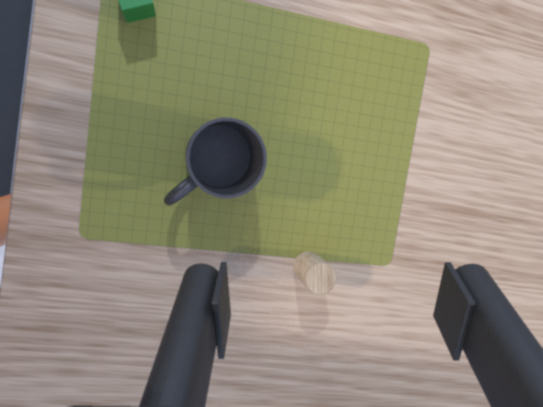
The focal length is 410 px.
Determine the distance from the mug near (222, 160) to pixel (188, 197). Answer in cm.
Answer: 5.6 centimetres.
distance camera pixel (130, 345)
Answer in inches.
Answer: 18.2 inches.
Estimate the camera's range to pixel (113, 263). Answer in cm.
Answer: 44.5 centimetres.
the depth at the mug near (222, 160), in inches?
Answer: 17.7 inches.
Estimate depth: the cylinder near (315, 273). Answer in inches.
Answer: 17.4 inches.
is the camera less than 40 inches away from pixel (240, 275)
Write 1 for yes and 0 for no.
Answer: 1
